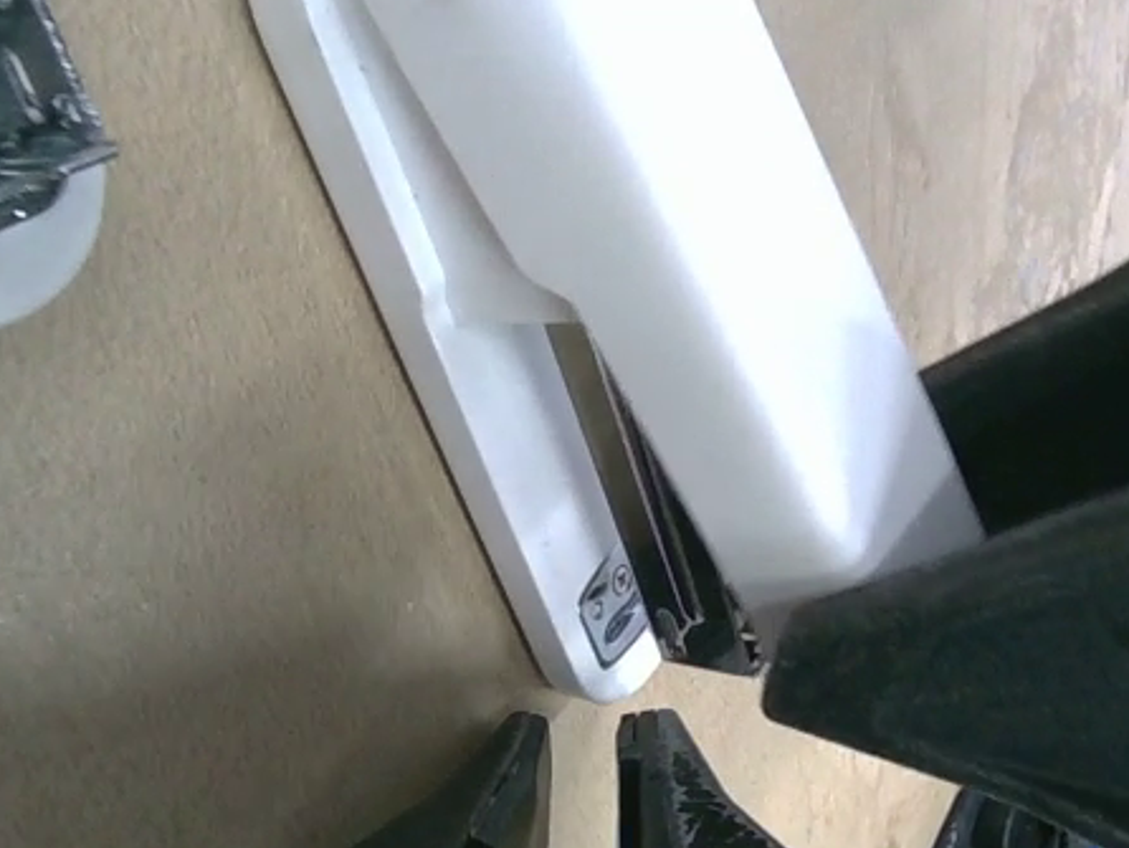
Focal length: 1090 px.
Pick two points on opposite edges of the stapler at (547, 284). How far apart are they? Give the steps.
Physical size ≈ 5.1 cm
Endpoints: (399, 350), (820, 164)
Apparent size = √((820 - 399)² + (350 - 164)²) = 460 px
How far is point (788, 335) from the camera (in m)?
0.10
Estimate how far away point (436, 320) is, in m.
0.12
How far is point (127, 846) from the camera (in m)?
0.10
